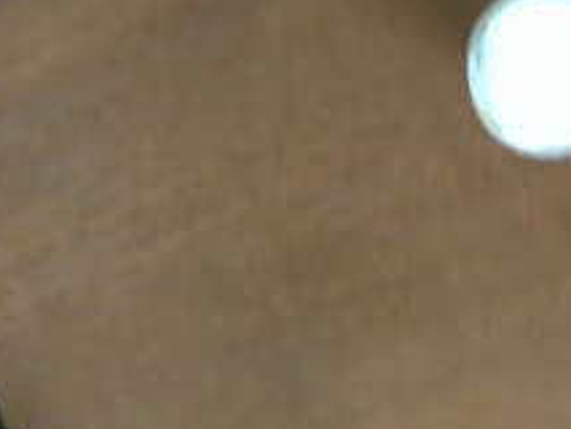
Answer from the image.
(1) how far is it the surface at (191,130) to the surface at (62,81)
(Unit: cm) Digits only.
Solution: 6.6
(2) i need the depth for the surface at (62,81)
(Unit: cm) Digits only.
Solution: 38.8
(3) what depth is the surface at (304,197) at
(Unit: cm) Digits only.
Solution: 34.7
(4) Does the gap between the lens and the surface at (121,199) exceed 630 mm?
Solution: Nope
